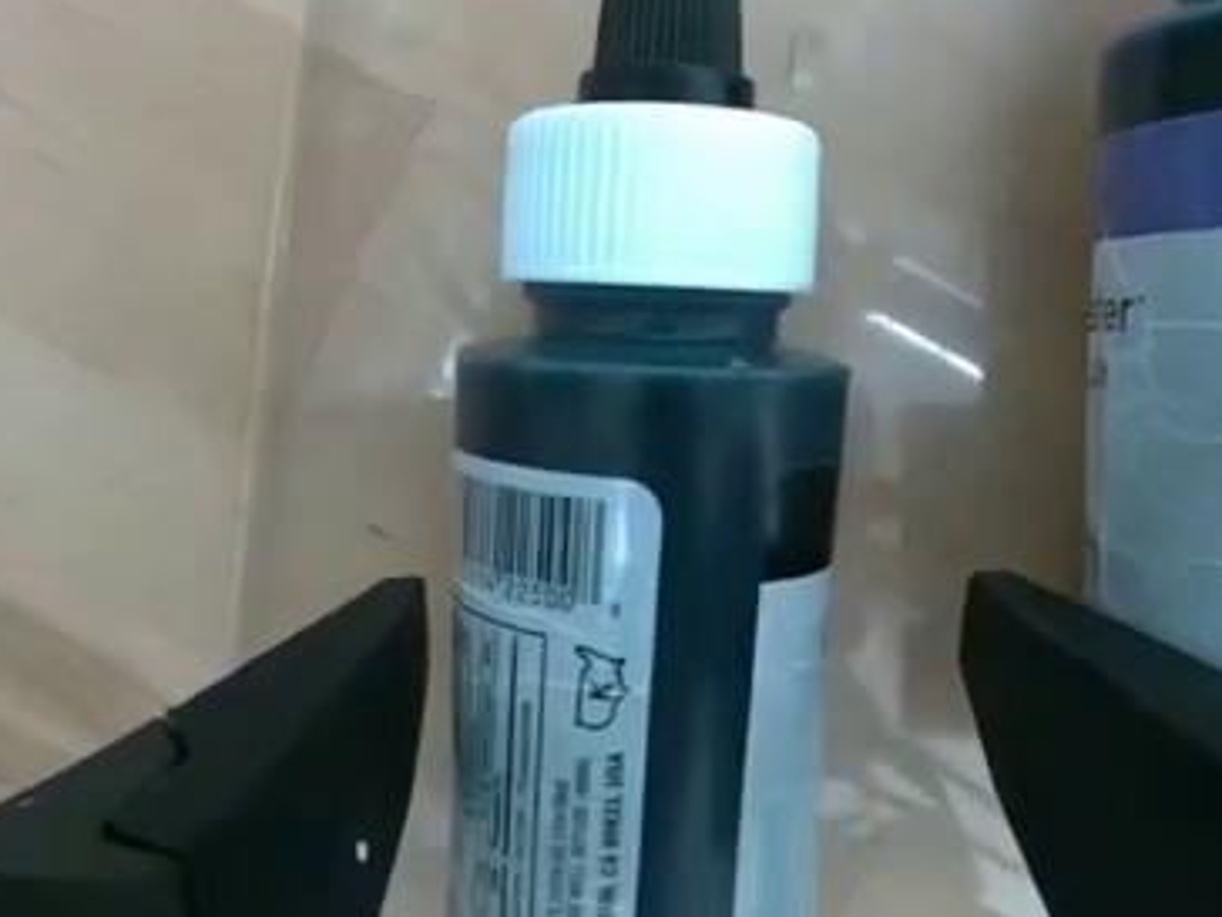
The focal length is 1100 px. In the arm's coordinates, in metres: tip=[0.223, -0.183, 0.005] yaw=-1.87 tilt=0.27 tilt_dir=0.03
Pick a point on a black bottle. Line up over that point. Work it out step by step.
Black bottle: pixel (642, 626)
Where the gripper would land: (721, 637)
Offset right in the image: about -0.006 m
Offset up in the image: about 0.008 m
Image right, in the arm's axes = (cos(yaw), sin(yaw)) = (cos(-1.87), sin(-1.87)) = (-0.295, -0.956)
Image up, in the arm's axes = (-sin(yaw), cos(yaw)) = (0.956, -0.295)
Move = offset right * image right + offset up * image up = -0.006 * (-0.295, -0.956) + 0.008 * (0.956, -0.295) = (0.009, 0.003) m
Target = tip + move = (0.223, -0.183) + (0.009, 0.003) = (0.232, -0.180) m
Length of the move = sqrt(0.009^2 + 0.003^2) = 0.009 m
Already lined up (within 0.02 m)? 0.009 < 0.02, so yes
